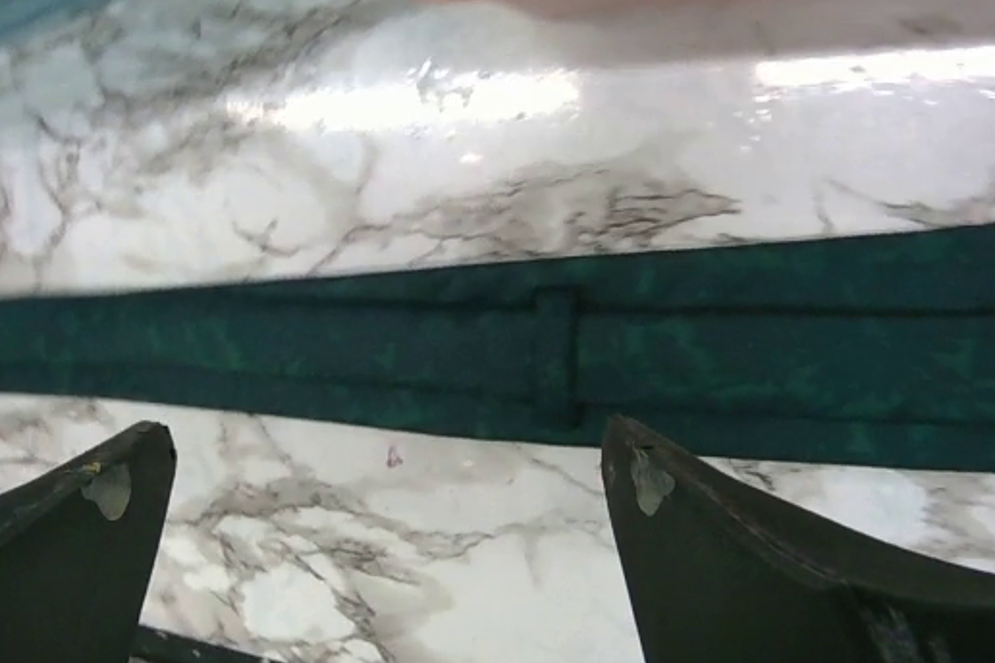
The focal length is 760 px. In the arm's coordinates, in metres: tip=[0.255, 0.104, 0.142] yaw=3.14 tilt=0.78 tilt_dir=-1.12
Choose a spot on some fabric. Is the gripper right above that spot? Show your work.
Fabric: at (857, 351)
Where the gripper would land: (535, 335)
Error right in the image ~ 0.096 m
Error up in the image ~ -0.001 m
Image right, in the arm's axes = (cos(yaw), sin(yaw)) = (cos(3.14), sin(3.14)) = (-1.000, 0.002)
Image up, in the arm's axes = (-sin(yaw), cos(yaw)) = (-0.002, -1.000)
Move = error right * image right + error up * image up = 0.096 * (-1.000, 0.002) + (-0.001) * (-0.002, -1.000) = (-0.096, 0.001) m
New position = tip + move = (0.255, 0.104) + (-0.096, 0.001) = (0.159, 0.105) m
Length of the move = sqrt((-0.096)**2 + 0.001**2) = 0.096 m
Lined up (within 0.02 m)? 0.096 >= 0.02, so no
